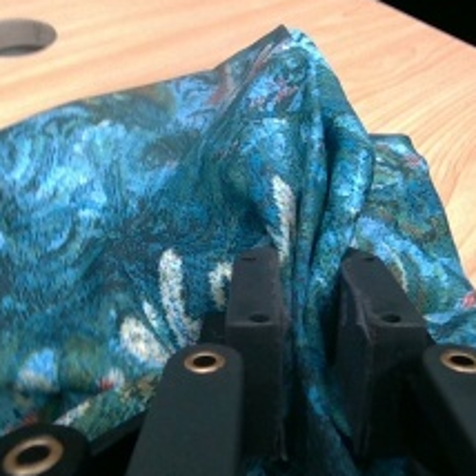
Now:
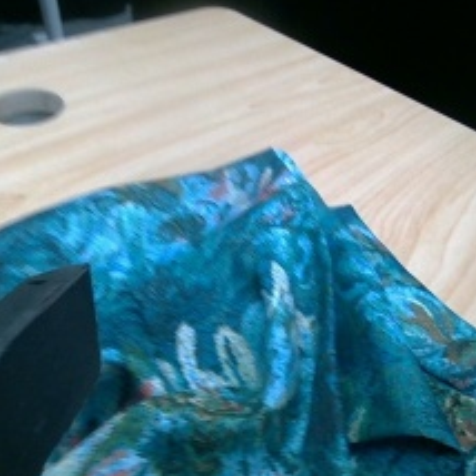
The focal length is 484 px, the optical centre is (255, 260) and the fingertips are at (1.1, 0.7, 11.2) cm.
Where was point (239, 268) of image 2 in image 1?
[229, 189]
